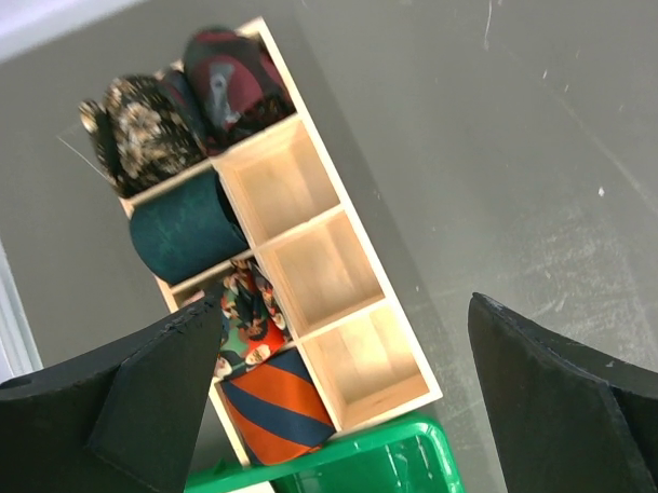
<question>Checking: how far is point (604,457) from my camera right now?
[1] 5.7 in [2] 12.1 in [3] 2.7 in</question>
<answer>3</answer>
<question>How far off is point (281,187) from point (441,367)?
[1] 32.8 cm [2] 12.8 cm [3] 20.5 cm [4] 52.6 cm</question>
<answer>3</answer>
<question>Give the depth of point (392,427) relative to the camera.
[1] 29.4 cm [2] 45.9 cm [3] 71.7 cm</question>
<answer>1</answer>
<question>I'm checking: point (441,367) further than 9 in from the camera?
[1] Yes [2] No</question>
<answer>1</answer>
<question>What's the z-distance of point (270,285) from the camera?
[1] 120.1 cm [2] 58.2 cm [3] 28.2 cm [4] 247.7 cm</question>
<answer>3</answer>
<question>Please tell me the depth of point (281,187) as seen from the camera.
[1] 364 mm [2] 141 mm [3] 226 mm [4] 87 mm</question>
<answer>1</answer>
